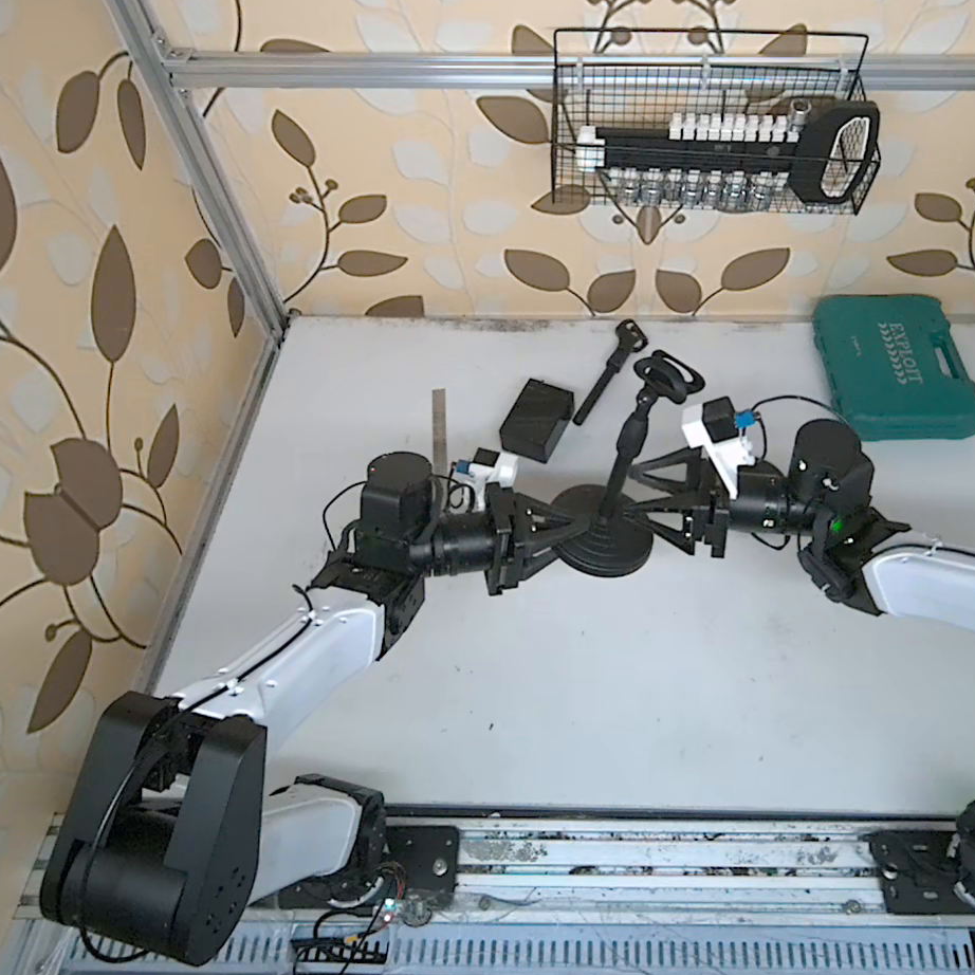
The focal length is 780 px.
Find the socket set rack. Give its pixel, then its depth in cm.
(827, 152), 85.1 cm
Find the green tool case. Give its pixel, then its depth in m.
(895, 360), 1.107 m
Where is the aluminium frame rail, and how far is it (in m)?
(502, 863), 0.766 m
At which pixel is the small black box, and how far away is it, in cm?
(533, 429), 104.8 cm
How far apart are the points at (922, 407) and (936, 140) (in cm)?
35.7
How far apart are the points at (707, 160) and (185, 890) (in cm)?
77.4
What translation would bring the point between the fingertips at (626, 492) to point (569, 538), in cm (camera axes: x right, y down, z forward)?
-5.6, 4.4, -1.5
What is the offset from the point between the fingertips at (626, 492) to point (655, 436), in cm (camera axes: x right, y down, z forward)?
2.4, -5.9, -6.3
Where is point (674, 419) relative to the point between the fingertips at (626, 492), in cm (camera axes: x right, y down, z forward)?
4.1, -7.5, -6.5
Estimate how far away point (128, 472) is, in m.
0.910
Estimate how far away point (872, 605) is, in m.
0.670
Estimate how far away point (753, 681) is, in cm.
87.7
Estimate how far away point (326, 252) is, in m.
1.172
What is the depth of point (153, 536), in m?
0.961
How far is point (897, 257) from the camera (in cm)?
116.6
